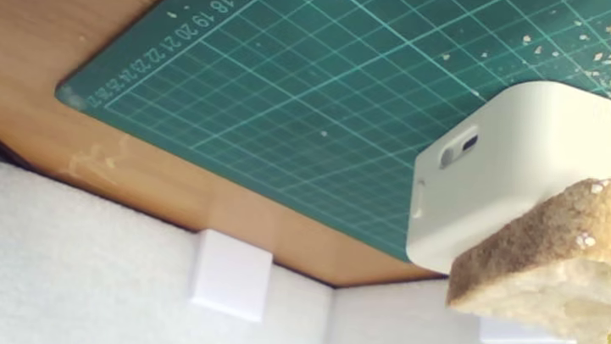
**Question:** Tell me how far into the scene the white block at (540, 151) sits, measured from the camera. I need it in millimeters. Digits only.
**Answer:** 266

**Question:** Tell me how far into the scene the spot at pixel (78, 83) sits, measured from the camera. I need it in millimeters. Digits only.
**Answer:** 352

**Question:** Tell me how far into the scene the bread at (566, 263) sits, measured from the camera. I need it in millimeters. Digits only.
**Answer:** 237

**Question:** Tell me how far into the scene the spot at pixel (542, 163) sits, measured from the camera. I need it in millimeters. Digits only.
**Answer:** 263

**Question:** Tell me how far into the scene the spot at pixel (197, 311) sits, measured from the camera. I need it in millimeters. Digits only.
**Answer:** 531

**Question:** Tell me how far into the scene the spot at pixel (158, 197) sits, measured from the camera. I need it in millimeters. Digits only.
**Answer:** 499

